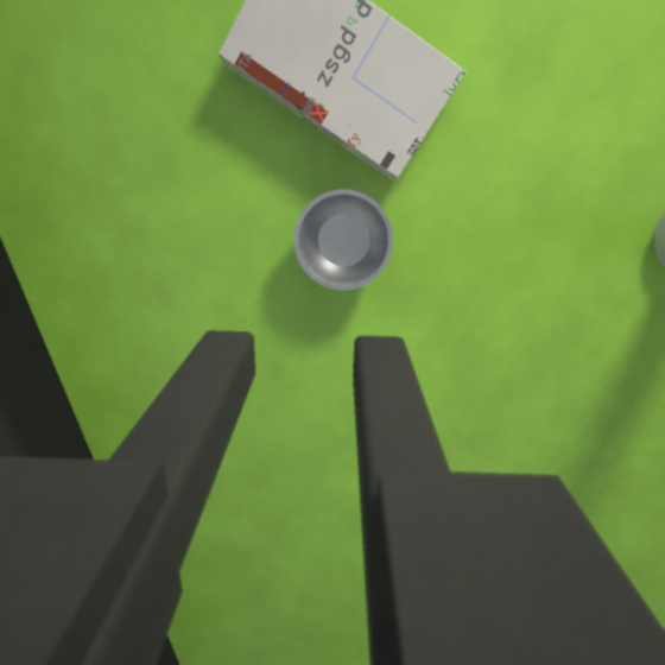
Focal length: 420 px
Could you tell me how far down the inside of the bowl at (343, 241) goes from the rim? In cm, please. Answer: about 2.8 cm
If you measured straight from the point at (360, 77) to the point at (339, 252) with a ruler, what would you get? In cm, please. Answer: about 14.9 cm
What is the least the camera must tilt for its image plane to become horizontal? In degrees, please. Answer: about 14 degrees
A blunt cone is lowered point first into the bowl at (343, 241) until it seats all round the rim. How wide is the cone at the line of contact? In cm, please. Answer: about 8.2 cm
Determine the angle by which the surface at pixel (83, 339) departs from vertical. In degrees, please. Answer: about 90 degrees
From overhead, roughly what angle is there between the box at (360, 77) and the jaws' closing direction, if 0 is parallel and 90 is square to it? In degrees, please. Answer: about 31 degrees
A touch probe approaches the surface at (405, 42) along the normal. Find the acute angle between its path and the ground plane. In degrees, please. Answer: about 90 degrees
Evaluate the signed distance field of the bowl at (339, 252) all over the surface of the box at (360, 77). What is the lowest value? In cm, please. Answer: about 2.7 cm
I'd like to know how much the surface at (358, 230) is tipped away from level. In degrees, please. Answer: about 0 degrees
